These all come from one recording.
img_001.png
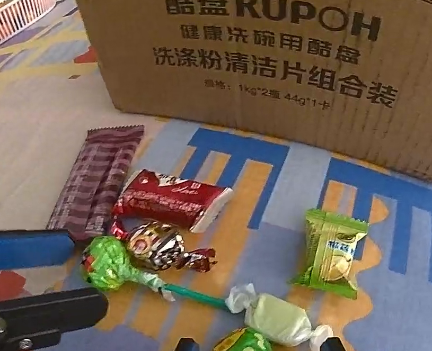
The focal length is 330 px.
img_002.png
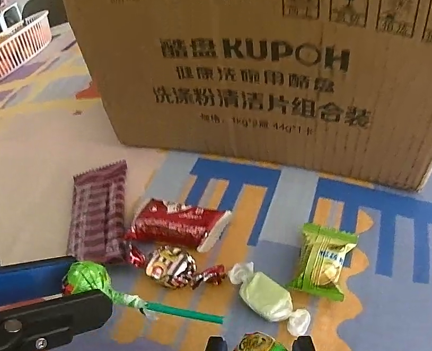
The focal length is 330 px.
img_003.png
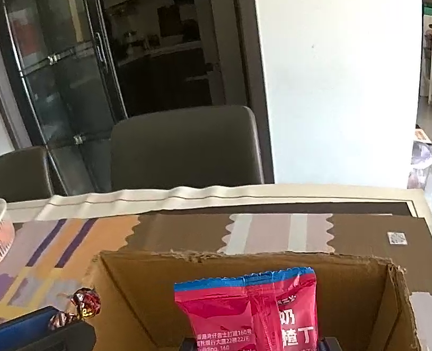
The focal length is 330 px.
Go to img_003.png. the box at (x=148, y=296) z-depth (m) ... 0.271
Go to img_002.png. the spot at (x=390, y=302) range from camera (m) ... 0.143
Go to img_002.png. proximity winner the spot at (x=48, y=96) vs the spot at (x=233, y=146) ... spot at (x=233, y=146)
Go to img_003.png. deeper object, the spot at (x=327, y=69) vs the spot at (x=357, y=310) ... spot at (x=327, y=69)
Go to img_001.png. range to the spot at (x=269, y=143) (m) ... 0.203
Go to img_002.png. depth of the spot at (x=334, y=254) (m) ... 0.154
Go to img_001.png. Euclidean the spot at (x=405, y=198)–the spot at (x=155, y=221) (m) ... 0.139
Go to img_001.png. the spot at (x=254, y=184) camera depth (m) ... 0.182
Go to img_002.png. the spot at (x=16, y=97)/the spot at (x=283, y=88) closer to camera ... spot at (x=283, y=88)
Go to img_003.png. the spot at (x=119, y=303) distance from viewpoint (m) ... 0.273
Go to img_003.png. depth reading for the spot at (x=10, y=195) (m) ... 0.858
